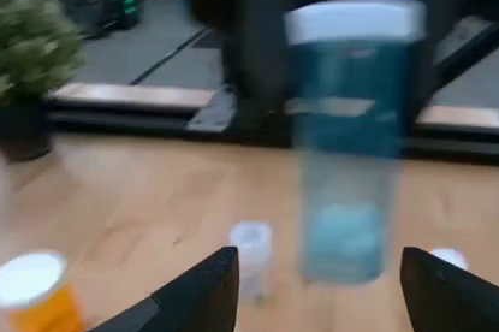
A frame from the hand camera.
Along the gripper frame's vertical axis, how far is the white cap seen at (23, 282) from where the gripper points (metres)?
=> down 0.075 m
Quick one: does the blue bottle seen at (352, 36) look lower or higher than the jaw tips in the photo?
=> higher
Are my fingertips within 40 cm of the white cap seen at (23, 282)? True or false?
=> true
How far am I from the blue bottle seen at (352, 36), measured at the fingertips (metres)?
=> 0.063 m
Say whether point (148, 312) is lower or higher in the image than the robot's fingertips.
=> lower
